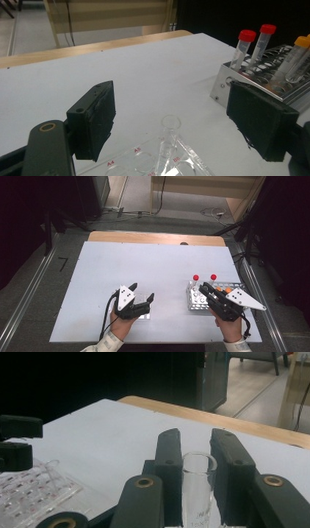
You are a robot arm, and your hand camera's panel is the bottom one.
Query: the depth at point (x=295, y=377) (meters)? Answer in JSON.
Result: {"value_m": 1.356}
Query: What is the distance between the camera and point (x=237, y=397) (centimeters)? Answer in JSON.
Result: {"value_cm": 250.2}
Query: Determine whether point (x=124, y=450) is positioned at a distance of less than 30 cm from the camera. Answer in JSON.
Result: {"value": false}
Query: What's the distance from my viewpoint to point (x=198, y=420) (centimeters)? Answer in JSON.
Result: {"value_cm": 58.2}
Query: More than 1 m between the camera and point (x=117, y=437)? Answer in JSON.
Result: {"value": false}
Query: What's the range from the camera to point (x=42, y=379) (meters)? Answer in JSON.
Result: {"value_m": 1.097}
